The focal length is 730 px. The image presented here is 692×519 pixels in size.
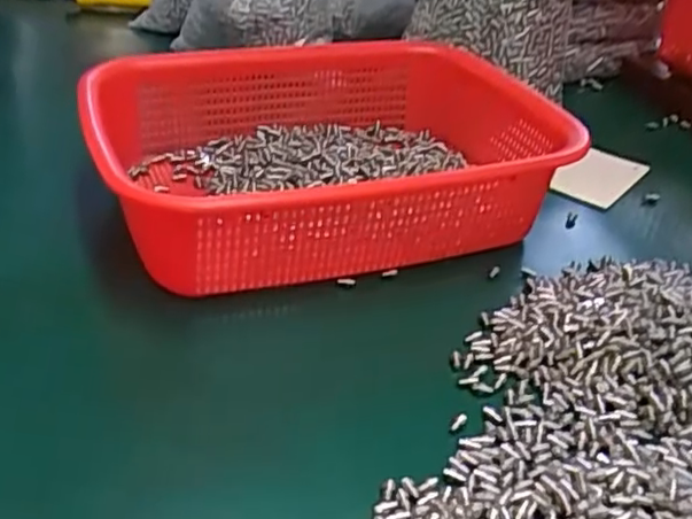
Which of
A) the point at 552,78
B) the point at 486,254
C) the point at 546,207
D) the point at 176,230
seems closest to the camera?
the point at 176,230

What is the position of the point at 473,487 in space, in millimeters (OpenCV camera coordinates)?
(52, 94, 307)

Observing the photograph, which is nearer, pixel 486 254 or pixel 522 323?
pixel 522 323

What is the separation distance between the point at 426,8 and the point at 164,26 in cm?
32.3

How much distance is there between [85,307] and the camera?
39.2 cm

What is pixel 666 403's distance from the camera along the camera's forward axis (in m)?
0.35

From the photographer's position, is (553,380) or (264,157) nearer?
(553,380)

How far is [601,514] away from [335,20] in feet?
1.66

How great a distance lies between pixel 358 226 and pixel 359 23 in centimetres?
35.0

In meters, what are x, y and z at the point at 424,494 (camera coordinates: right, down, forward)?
(0.032, 0.096, 0.302)

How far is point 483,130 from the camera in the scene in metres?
0.56

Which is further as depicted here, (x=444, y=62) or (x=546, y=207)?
(x=444, y=62)

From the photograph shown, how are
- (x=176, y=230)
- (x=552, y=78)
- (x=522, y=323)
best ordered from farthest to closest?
(x=552, y=78) → (x=522, y=323) → (x=176, y=230)

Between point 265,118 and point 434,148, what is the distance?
5.17 inches

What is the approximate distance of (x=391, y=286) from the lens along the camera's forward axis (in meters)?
0.43

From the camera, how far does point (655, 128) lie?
64.2cm

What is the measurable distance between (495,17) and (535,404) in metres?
0.35

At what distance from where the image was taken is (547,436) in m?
0.34

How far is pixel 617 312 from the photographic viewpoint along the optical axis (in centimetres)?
39.1

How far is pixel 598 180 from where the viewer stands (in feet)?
1.81

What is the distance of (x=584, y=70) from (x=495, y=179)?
36.5 cm

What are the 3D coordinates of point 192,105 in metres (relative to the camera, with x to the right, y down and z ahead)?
(-0.114, -0.114, 0.539)

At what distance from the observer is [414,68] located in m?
0.57
